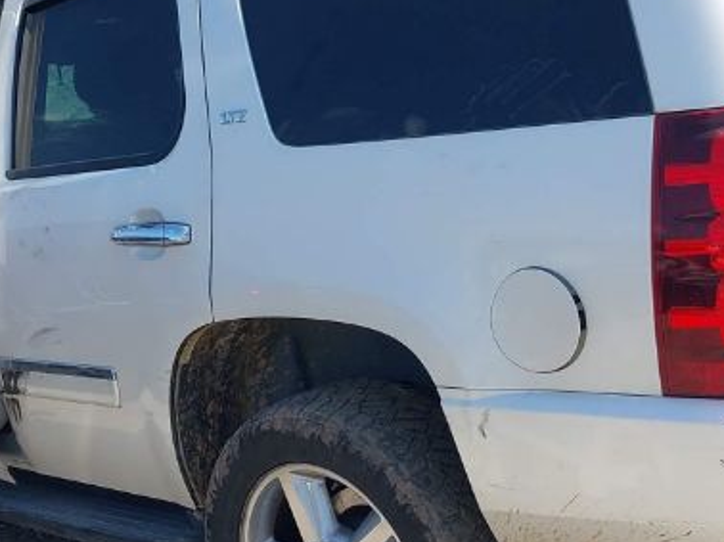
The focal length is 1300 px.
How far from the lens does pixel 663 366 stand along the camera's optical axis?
8.25 ft

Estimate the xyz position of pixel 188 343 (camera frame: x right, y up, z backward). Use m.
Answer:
(-0.45, -0.19, -3.35)

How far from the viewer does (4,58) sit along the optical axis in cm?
399

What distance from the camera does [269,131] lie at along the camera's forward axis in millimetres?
3137

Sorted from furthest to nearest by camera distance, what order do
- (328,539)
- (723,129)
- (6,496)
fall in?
(6,496), (328,539), (723,129)

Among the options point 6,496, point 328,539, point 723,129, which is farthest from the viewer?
point 6,496

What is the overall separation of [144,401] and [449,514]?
102 cm

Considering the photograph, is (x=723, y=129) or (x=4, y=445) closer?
(x=723, y=129)

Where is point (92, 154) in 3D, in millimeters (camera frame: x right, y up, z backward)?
(-765, 332, -3660)

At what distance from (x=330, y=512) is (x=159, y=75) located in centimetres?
125

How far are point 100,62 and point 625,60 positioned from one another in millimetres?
1721

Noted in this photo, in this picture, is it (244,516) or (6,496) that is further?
(6,496)

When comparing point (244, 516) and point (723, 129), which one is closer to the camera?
point (723, 129)

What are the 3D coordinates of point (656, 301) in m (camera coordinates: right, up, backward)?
(0.56, -0.06, -2.50)

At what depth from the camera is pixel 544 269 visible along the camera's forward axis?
8.55 ft

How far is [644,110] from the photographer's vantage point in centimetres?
251

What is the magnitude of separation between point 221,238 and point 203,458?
2.30 ft

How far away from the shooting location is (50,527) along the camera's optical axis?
12.5 ft

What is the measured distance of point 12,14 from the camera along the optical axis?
3.99 meters

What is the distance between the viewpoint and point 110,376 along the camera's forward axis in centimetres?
358

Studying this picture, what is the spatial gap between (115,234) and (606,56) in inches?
58.0

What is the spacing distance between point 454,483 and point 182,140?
1.13 m

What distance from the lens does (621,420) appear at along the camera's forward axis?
2555mm
